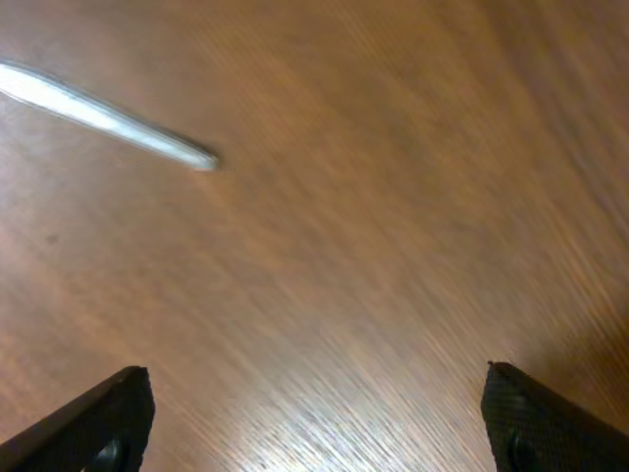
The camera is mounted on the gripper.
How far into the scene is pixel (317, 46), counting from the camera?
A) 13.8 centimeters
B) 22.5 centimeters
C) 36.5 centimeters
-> A) 13.8 centimeters
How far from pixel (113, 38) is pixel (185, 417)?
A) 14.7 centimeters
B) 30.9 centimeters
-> A) 14.7 centimeters
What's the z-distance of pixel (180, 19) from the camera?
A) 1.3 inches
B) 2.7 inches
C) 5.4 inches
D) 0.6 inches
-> C) 5.4 inches
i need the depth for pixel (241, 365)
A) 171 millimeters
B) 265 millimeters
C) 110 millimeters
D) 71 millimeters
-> A) 171 millimeters
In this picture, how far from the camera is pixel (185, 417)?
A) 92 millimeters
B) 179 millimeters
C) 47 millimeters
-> B) 179 millimeters
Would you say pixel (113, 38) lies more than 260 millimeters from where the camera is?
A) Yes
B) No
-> B) No
